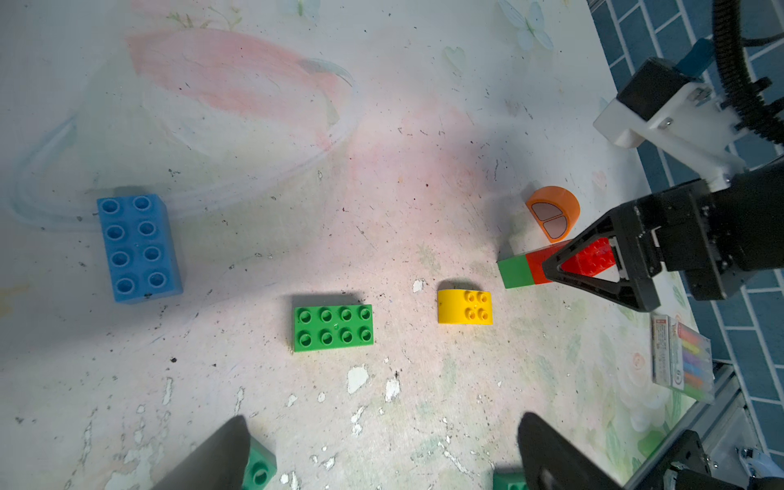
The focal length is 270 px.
Could you estimate how far the green brick located at x=328, y=327 is from the camera, in mm? Leave out the unit.
215
Side of the blue square brick located at x=134, y=218 with respect to the end effector: left or right?
left
Robot, how far forward along the approach axis is the blue square brick located at x=134, y=218 from your fingertips, in mm? Leave out the unit.
109
how far sideways is the green brick located at x=328, y=327 from the tool tip
Measure in mm. Leave out the unit. Use signs: + is right.
-43
